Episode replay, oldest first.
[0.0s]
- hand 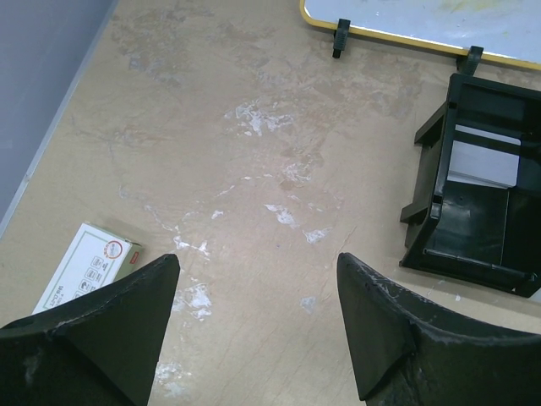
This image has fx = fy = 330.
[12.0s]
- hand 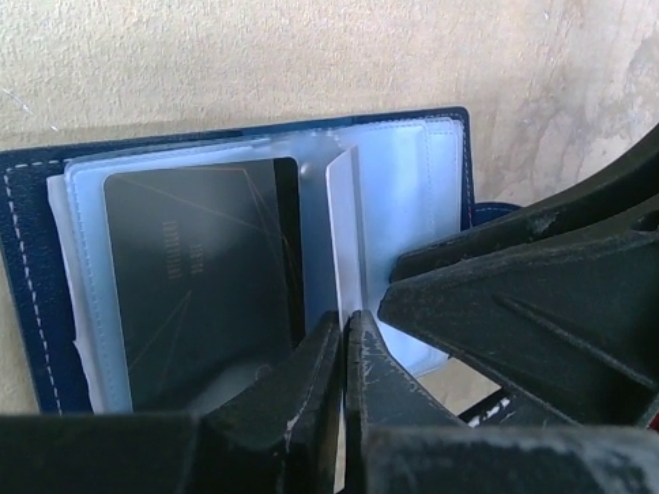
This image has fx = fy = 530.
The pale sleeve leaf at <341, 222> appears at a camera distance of 16.5 cm.
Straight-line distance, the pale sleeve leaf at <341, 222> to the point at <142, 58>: 7.1 cm.
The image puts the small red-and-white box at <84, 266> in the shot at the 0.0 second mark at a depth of 31.0 cm.
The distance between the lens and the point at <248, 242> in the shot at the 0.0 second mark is 34.8 cm.
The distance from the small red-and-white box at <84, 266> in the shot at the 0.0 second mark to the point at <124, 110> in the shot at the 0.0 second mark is 18.6 cm.
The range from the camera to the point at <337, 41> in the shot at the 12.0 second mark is 16.6 cm.
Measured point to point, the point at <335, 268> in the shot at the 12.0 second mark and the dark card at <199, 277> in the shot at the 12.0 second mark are 4.1 cm apart.
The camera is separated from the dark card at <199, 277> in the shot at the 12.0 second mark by 14.3 cm.
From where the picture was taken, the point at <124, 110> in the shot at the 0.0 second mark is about 38.5 cm away.
